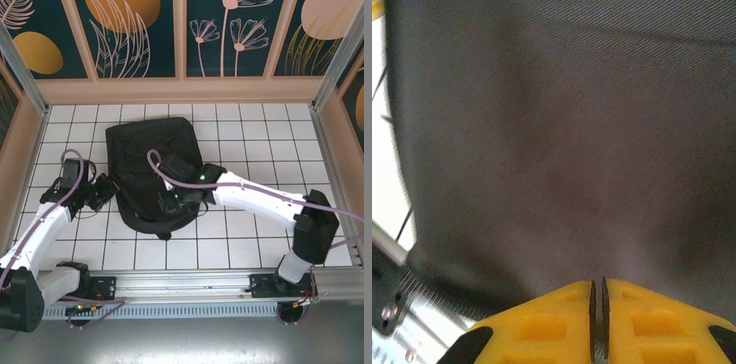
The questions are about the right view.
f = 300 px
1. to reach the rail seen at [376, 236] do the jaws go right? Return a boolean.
False
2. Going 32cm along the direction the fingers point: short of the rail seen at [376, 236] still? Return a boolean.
False
